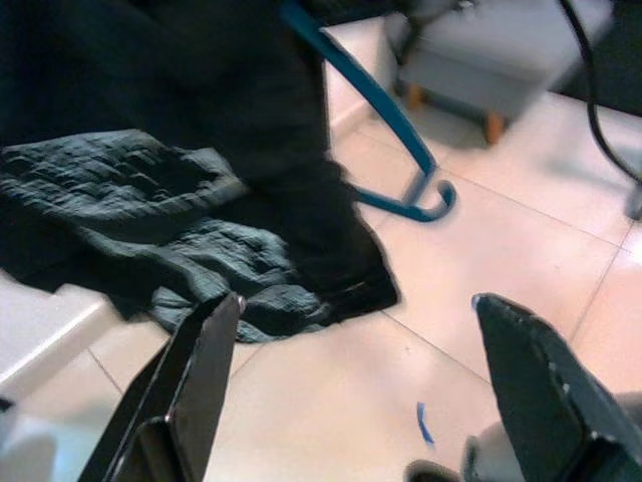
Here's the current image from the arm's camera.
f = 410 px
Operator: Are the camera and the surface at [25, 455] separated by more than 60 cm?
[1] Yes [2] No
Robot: 1
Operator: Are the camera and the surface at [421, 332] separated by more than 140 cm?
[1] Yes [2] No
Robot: 2
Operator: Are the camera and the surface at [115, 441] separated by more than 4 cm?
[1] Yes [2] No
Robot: 1
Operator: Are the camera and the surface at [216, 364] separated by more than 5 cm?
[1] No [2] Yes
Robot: 2
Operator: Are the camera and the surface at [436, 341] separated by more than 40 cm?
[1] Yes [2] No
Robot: 1
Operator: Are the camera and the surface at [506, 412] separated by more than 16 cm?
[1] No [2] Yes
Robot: 1
